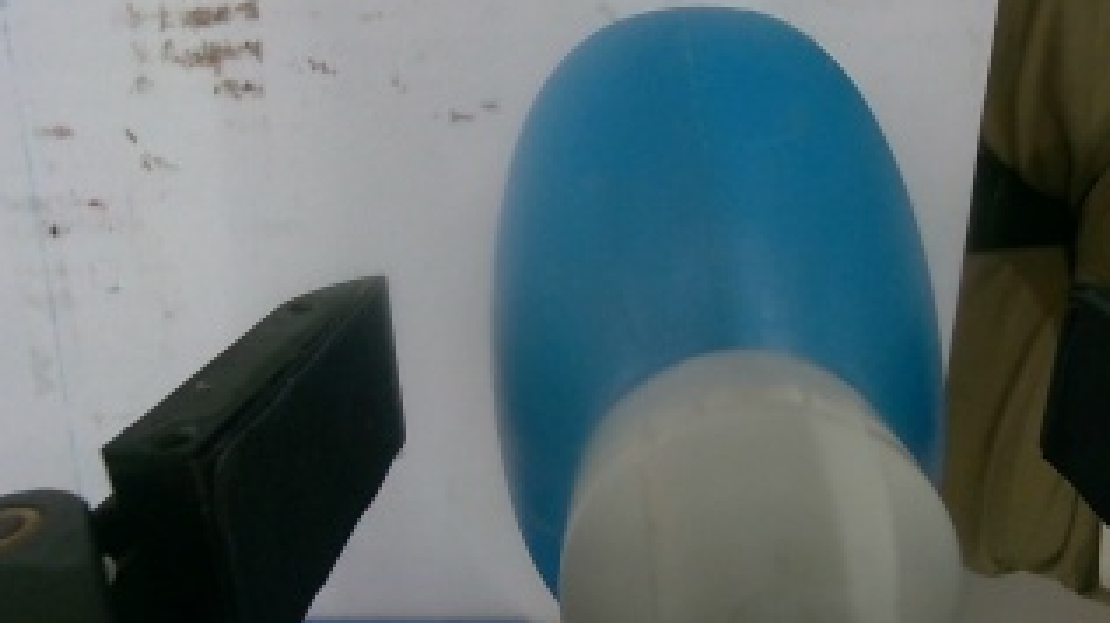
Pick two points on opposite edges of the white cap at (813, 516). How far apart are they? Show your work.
Actual size ≈ 3.1 cm
Edges: (572, 516), (947, 516)
Apparent size = 947 - 572 = 375 px
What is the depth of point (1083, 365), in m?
0.09
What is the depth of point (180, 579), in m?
0.06
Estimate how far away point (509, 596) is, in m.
0.28
